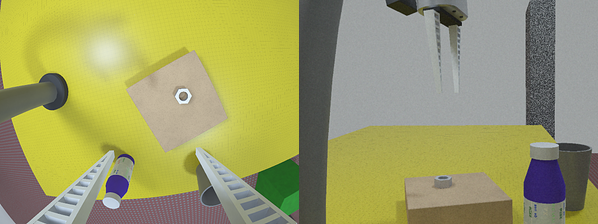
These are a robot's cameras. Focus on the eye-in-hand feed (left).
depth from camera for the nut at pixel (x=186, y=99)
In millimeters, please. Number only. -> 262
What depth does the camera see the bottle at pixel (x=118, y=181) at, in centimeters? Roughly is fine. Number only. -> 26
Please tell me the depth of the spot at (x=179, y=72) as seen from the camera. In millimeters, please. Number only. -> 262
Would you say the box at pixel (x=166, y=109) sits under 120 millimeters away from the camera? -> no
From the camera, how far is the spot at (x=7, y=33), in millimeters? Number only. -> 287
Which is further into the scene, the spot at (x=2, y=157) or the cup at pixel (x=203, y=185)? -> spot at (x=2, y=157)
